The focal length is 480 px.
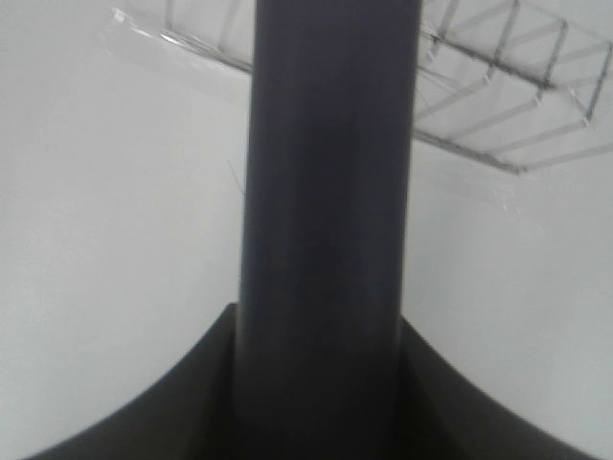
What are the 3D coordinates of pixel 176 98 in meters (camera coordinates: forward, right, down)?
(0.334, -0.090, -0.080)

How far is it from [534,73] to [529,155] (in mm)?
69

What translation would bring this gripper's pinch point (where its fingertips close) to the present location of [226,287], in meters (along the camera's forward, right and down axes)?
(0.220, -0.057, 0.021)

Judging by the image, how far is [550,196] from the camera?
1.330ft

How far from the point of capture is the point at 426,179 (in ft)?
1.245

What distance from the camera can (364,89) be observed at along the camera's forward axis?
86mm

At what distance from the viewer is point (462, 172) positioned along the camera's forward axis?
1.268ft

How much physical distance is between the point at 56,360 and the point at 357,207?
30.2cm

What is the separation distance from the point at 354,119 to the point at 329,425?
0.178 ft

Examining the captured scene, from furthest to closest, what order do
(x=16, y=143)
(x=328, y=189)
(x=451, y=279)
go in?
(x=451, y=279) > (x=16, y=143) > (x=328, y=189)

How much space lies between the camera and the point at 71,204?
0.317 m

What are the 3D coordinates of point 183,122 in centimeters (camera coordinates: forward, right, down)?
(33.5, -8.6, -6.4)

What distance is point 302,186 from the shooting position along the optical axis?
0.279ft

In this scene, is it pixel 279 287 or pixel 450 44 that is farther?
pixel 450 44

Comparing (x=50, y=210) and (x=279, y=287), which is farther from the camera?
(x=50, y=210)

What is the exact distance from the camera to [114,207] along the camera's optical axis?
1.061 feet

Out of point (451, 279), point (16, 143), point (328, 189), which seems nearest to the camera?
point (328, 189)

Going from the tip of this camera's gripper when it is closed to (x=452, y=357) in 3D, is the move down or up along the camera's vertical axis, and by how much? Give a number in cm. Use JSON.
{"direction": "down", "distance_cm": 8.3}

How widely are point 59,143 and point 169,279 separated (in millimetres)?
114

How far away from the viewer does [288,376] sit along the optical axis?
3.34 inches

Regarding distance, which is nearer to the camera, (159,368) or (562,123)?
(159,368)

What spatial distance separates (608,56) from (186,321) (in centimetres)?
41.5

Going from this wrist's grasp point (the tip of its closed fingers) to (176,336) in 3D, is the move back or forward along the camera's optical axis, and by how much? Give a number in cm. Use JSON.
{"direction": "forward", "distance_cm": 21.2}

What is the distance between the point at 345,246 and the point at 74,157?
0.285 metres

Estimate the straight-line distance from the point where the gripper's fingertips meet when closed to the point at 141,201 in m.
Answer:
0.239

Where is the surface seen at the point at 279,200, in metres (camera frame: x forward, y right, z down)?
(0.087, -0.005, -0.002)

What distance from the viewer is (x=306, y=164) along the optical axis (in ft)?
0.279
